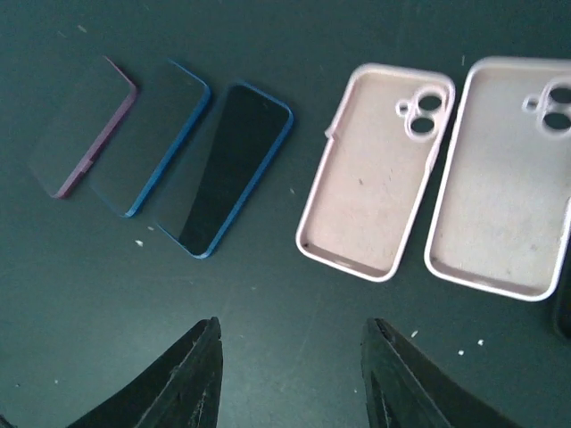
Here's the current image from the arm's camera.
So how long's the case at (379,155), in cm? 15.7
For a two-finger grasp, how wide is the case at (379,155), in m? 0.077
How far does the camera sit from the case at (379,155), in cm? 25.8
